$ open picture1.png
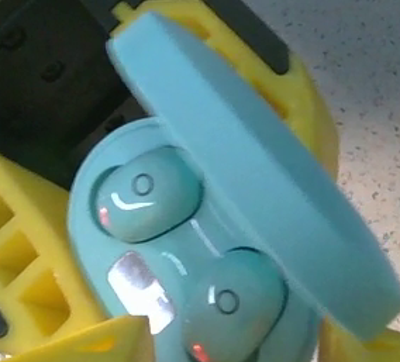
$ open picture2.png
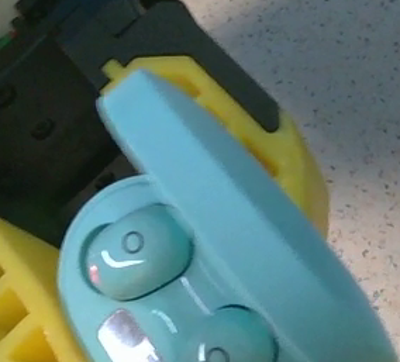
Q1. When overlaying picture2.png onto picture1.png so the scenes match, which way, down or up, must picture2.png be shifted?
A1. up

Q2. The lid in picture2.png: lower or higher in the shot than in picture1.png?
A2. lower

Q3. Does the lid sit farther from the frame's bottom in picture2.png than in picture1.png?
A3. no

